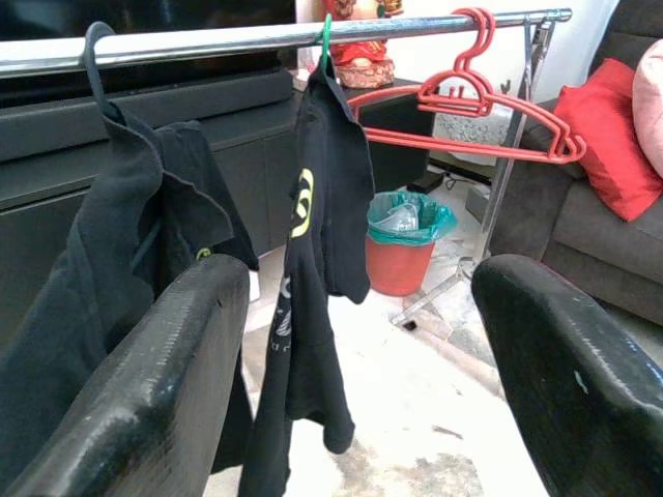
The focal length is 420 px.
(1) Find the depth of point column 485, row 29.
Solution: 0.534 meters
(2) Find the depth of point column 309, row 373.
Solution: 0.429 meters
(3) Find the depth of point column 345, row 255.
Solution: 0.517 meters
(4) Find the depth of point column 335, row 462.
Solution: 0.875 meters
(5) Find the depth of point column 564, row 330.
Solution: 0.067 meters
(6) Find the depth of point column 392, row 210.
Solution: 1.321 meters
